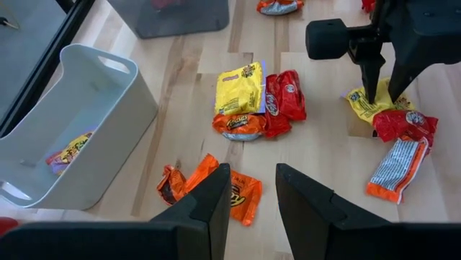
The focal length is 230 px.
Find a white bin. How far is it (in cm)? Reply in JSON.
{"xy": [73, 123], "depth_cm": 35.8}
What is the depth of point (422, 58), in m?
0.19
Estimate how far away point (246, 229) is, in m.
0.26
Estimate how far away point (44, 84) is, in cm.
40.3
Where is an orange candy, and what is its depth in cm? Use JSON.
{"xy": [245, 197], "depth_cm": 26.6}
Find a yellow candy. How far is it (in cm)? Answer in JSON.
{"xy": [68, 152], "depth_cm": 31.6}
